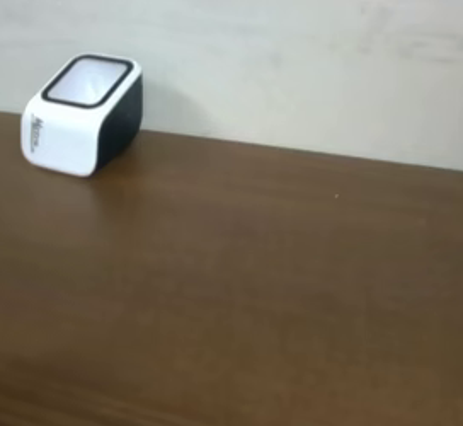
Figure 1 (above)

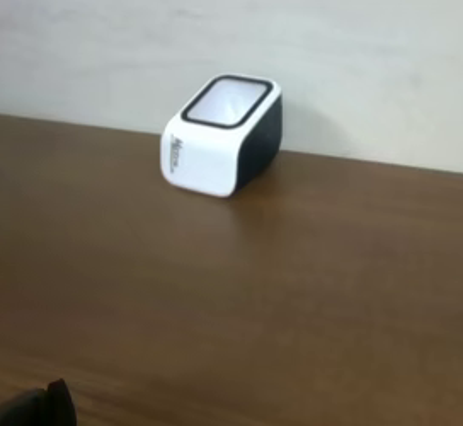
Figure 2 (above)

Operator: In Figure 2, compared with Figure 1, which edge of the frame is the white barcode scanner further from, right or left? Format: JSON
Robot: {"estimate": "left"}
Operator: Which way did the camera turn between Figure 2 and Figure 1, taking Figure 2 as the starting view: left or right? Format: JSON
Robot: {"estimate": "right"}
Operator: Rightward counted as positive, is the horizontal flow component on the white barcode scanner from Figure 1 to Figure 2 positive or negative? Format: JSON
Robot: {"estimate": "positive"}
